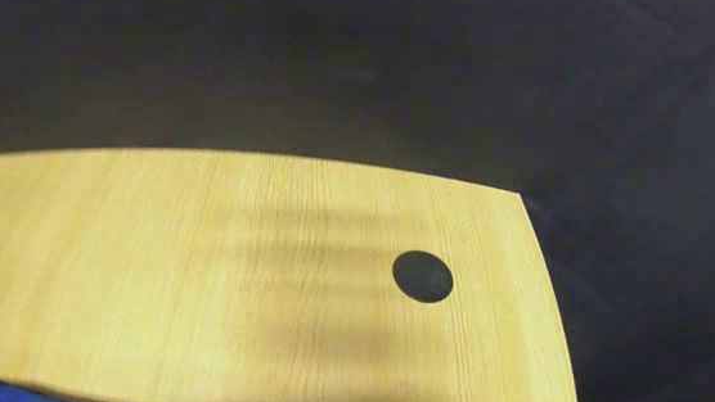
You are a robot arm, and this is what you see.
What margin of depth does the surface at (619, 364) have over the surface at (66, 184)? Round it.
9 cm
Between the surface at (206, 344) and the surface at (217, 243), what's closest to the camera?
the surface at (206, 344)
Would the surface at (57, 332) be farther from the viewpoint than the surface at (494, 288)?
no
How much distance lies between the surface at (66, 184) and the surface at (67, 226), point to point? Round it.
7 cm
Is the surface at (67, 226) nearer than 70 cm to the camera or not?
yes
